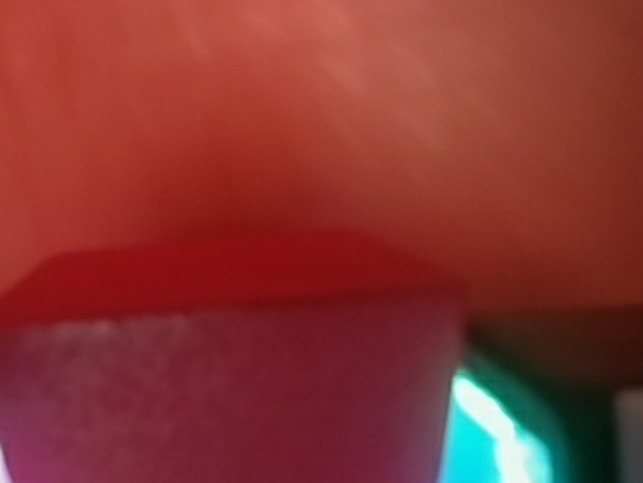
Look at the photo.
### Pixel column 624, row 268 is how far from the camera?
0.097 m

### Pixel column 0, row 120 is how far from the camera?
0.083 m

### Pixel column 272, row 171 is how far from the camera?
0.089 m

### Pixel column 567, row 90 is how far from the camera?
0.091 m

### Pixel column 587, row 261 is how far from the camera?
0.096 m

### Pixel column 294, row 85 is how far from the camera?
0.087 m

